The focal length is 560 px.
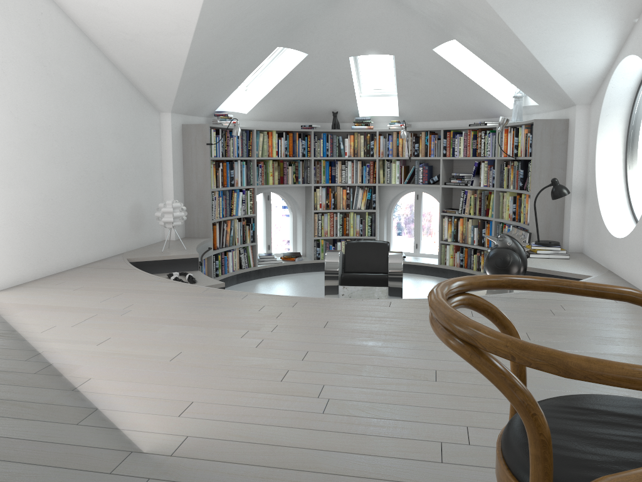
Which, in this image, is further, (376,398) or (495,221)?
(495,221)

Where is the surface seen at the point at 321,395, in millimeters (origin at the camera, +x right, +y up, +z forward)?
(1, -696, 2267)

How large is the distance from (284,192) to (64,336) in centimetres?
538

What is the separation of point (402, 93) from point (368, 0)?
1617 mm

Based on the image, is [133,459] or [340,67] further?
[340,67]

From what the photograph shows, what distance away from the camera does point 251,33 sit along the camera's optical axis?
5596 millimetres

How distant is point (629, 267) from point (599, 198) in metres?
1.04

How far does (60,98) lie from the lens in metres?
4.67

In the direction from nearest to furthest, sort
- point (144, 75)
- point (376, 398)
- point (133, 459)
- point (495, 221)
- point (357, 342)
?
point (133, 459) < point (376, 398) < point (357, 342) < point (144, 75) < point (495, 221)

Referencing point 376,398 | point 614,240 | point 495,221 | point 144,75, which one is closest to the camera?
point 376,398

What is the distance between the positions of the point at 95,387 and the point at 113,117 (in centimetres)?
373

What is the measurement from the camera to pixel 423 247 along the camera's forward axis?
102 ft

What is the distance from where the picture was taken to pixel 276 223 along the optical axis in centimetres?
2743

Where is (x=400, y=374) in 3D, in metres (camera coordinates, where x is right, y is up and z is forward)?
(0.35, -0.67, 2.48)

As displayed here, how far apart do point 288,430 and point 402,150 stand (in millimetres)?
6305

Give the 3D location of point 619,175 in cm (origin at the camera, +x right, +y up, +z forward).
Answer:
(280, 46, 521)

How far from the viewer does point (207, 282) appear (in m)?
5.12

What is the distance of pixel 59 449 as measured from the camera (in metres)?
1.84

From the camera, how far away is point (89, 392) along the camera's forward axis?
7.54 feet

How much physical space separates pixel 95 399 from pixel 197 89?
4539 mm

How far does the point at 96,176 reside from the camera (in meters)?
5.20

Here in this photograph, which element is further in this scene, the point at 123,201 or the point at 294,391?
the point at 123,201

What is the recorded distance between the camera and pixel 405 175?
26.2 ft
